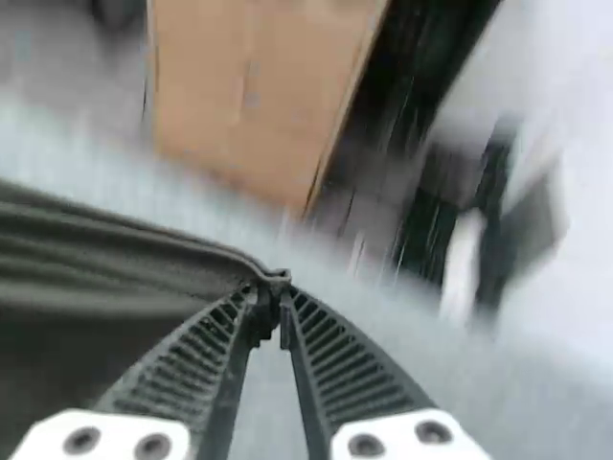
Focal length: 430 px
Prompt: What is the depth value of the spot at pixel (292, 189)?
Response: The camera is separated from the spot at pixel (292, 189) by 45.3 in.

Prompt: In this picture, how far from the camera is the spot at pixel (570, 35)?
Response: The depth of the spot at pixel (570, 35) is 44.9 in.

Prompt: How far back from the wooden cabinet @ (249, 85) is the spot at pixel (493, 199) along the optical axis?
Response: Depth-wise, the spot at pixel (493, 199) exceeds the wooden cabinet @ (249, 85) by 16.8 in.

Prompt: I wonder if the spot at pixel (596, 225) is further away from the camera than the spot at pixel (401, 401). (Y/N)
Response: Y.

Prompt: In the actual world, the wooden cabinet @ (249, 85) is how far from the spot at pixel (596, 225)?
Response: The wooden cabinet @ (249, 85) and the spot at pixel (596, 225) sit about 31.8 in from each other.

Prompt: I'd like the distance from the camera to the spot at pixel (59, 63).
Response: Relative to the camera, the spot at pixel (59, 63) sits at a depth of 65.4 in.

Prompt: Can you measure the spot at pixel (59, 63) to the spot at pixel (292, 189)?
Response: Straight-line distance, the spot at pixel (59, 63) to the spot at pixel (292, 189): 45.3 in.

